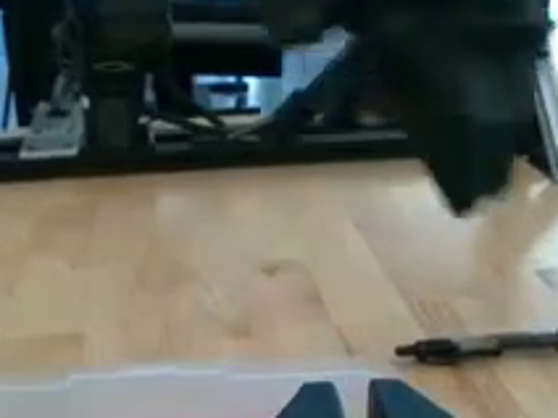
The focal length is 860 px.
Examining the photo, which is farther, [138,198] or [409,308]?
[138,198]

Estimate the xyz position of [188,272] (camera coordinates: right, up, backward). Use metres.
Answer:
(-0.059, -0.041, -0.551)

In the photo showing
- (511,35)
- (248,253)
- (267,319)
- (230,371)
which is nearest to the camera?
(511,35)

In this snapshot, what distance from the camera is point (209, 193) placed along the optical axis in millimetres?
694

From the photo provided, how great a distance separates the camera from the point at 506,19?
1.126 feet

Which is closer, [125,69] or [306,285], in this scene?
[306,285]

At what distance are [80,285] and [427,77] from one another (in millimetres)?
275

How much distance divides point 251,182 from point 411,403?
2.034ft

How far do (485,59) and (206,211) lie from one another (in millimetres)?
341

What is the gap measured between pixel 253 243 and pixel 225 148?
178 mm

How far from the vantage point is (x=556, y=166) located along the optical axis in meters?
0.709

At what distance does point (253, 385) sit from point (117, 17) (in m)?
0.390

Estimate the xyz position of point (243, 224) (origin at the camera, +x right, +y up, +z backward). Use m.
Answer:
(-0.027, -0.012, -0.630)

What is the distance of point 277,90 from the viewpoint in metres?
1.085

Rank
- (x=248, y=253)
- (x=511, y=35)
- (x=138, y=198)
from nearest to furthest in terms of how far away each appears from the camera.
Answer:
(x=511, y=35) < (x=248, y=253) < (x=138, y=198)

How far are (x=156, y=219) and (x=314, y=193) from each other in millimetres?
132

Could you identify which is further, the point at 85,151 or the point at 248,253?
the point at 85,151

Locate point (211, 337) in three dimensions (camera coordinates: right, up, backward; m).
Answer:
(-0.037, -0.072, -0.470)

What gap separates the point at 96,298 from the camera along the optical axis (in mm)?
519

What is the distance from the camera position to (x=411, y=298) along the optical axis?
513mm

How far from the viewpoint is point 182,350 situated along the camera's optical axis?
455 millimetres

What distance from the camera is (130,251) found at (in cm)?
58.5

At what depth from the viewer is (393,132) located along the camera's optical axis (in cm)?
79.2
